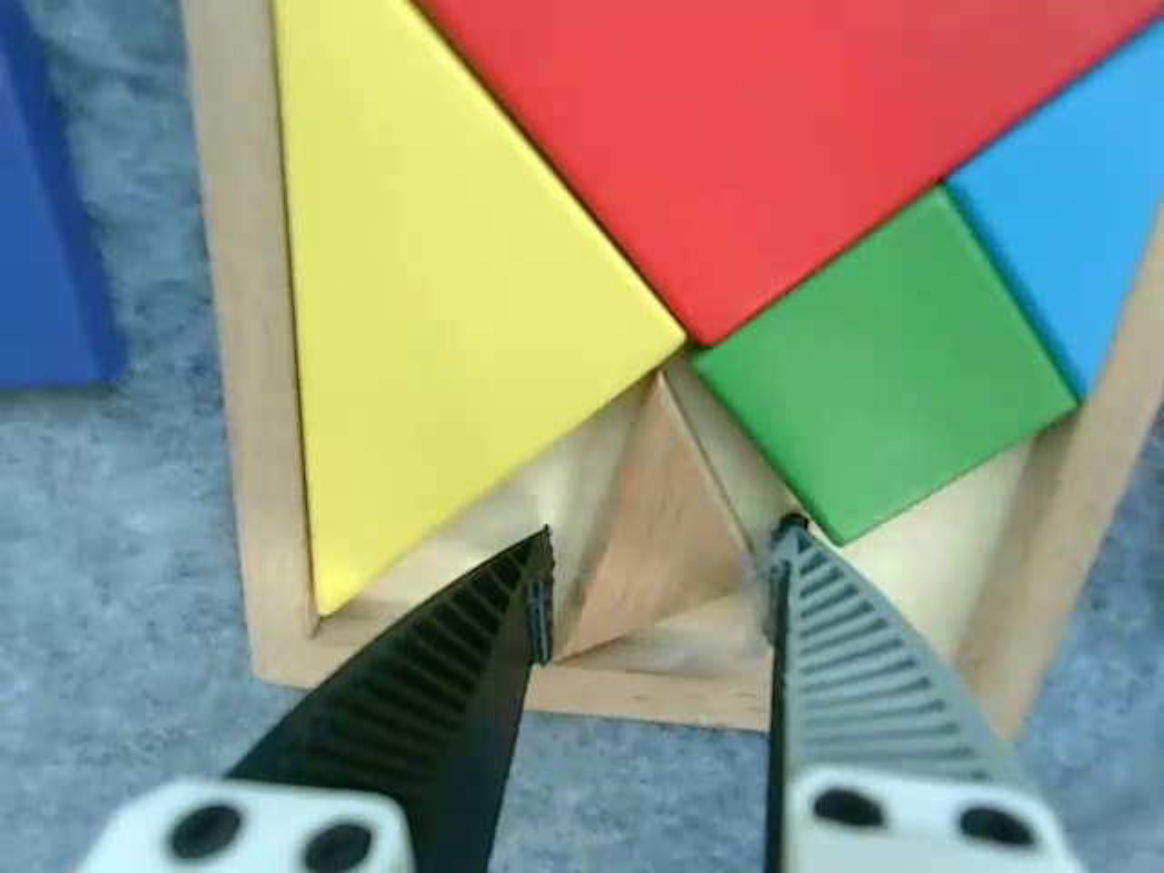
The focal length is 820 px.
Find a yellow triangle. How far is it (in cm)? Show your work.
Position in the image: (470, 317)
Endpoints: (294, 307), (643, 284)
Size in pixels = √((643 - 294)² + (307 - 284)²) = 350 px
Actual size ≈ 4.4 cm
Depth = focal length × actual size / size in pixels = 820 × 4.4 / 350 = 10.3 cm
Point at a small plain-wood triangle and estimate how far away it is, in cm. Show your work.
Position in the image: (668, 555)
Endpoints: (606, 514), (740, 564)
Size in pixels = √((740 - 606)² + (564 - 514)²) = 143 px
Actual size ≈ 2.1 cm
Depth = focal length × actual size / size in pixels = 820 × 2.1 / 143 = 12.0 cm
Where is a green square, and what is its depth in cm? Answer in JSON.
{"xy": [883, 381], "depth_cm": 10.6}
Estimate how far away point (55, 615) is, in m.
0.13
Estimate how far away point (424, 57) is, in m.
0.09
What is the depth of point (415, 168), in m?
0.10
